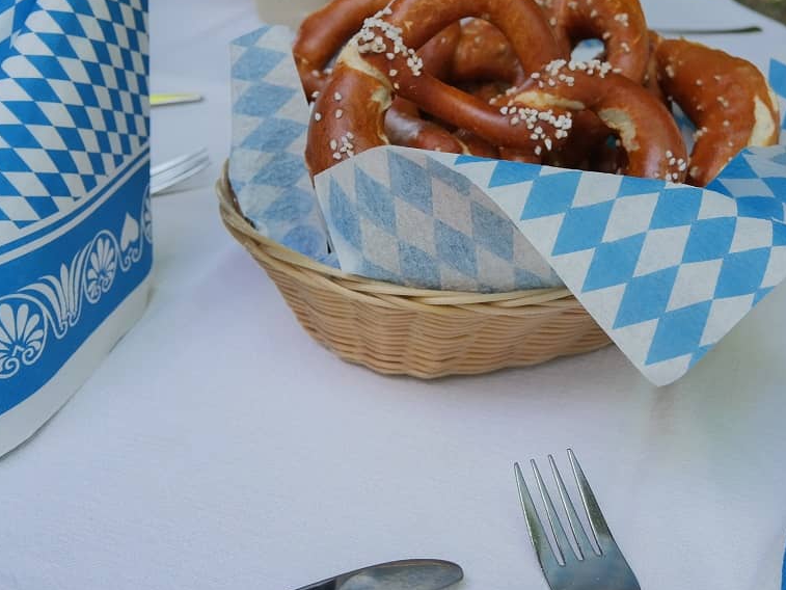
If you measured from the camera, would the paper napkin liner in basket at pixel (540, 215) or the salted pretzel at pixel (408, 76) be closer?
the paper napkin liner in basket
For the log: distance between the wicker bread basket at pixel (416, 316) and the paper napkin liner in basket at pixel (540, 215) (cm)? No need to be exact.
9 cm
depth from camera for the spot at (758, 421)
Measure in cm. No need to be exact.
74 cm
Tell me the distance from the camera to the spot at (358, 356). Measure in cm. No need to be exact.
76 cm
